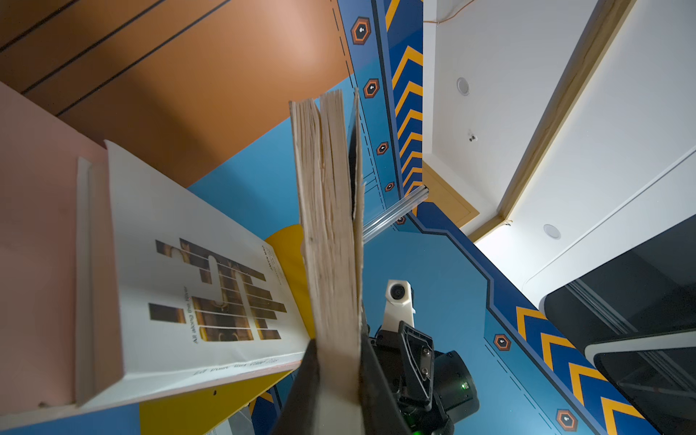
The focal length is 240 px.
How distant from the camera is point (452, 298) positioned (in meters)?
0.820

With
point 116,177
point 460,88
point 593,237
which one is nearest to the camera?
point 116,177

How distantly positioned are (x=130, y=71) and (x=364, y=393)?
481mm

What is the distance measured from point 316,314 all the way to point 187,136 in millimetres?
482

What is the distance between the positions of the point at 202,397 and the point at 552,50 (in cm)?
196.9

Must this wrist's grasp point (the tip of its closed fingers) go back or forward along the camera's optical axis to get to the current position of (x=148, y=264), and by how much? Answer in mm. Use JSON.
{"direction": "forward", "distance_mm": 64}

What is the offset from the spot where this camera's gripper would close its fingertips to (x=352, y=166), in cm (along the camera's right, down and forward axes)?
(0.6, -6.8, 0.1)

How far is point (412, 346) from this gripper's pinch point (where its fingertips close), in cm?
22.6

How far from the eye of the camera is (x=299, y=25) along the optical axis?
0.418m

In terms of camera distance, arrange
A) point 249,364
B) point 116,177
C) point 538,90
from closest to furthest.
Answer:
point 116,177
point 249,364
point 538,90

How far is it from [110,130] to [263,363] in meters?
0.417

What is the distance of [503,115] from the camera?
179.6cm

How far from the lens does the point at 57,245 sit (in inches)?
5.53

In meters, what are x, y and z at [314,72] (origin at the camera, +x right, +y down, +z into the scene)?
(-0.050, -0.261, 0.484)

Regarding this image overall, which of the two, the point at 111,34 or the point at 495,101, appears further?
the point at 495,101

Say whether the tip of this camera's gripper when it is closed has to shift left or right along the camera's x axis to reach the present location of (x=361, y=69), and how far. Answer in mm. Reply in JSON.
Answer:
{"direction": "right", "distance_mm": 49}

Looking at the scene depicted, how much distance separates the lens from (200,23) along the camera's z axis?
35.5 centimetres

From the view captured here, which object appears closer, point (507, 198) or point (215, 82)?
point (215, 82)

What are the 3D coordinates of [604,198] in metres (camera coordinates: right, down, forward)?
(1.633, -0.083, 1.494)

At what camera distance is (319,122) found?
0.086m

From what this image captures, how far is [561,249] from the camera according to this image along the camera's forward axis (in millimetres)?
2013

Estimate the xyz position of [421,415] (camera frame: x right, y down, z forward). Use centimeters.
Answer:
(11.4, 26.1, 33.6)

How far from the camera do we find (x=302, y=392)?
0.218 ft

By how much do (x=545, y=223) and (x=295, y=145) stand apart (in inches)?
101.85

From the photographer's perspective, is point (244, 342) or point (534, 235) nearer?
point (244, 342)

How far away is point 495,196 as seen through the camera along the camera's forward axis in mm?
2376

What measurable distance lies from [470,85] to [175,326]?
7.652 feet
